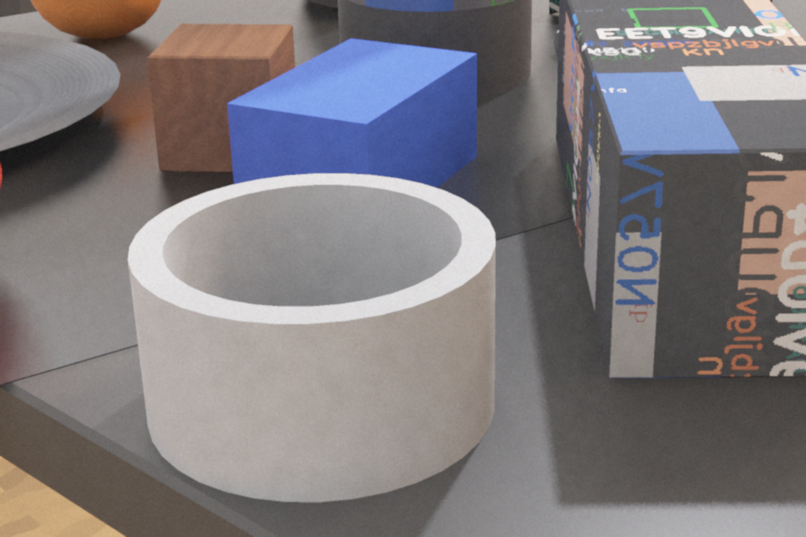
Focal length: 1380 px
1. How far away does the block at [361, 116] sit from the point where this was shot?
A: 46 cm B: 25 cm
A
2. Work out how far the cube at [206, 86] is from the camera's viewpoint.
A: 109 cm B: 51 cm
B
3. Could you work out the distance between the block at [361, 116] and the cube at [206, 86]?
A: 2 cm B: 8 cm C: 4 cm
B
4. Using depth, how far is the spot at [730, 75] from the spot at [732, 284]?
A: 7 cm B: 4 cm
A
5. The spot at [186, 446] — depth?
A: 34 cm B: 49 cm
A
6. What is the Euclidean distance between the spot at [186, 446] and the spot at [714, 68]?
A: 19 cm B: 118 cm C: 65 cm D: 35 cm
A
